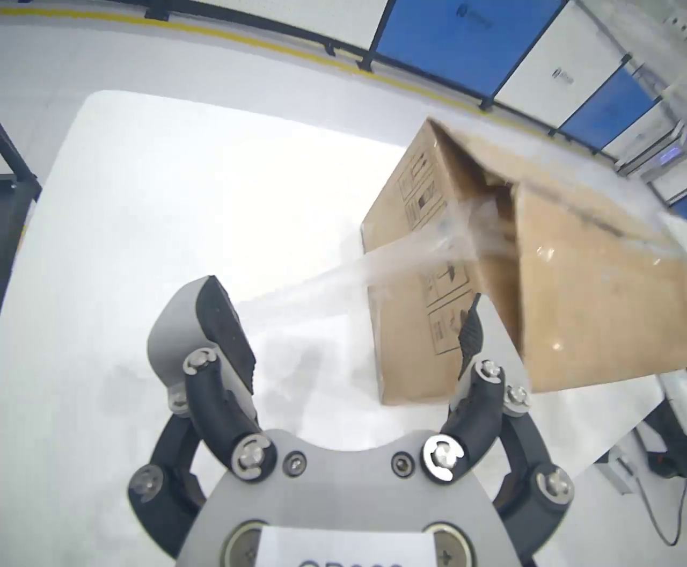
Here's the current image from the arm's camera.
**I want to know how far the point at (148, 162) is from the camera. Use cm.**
29.4 cm

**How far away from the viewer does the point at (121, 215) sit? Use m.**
0.256 m

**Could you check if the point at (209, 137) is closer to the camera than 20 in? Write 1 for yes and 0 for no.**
1

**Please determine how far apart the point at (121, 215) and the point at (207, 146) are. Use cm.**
14.8 cm

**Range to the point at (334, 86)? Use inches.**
69.2 in

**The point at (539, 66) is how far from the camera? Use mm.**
2381 mm

